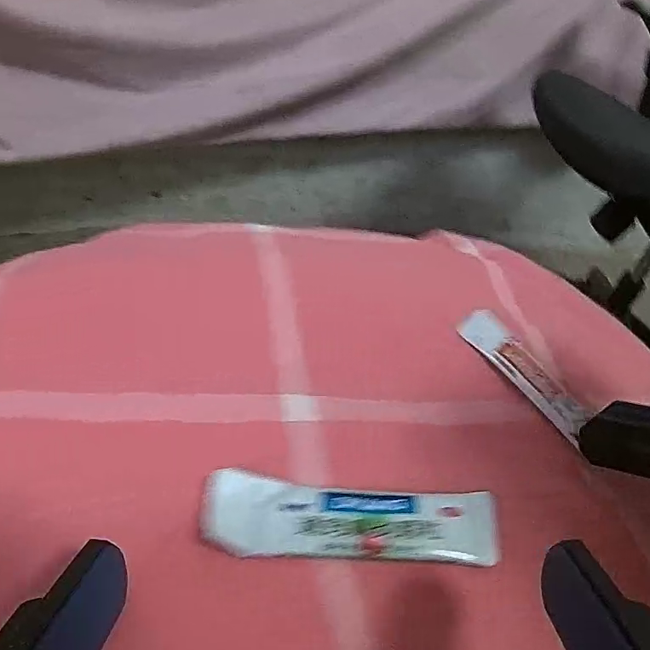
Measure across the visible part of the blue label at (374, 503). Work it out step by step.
Actual span ≈ 2.7 cm
Endpoints: (321, 502), (415, 505)
Apparent span = √((415 - 321)² + (505 - 502)²) = 94 px
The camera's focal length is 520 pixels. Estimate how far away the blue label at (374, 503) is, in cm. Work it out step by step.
Depth = focal length · actual span / apparent span = 520 · 2.7 / 94 = 14.9 cm
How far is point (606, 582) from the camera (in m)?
0.087
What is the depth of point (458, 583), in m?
0.135
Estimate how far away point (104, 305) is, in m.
0.167
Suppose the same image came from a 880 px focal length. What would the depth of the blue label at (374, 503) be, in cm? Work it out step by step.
Depth = focal length · actual span / apparent span = 880 · 2.7 / 94 = 25.3 cm
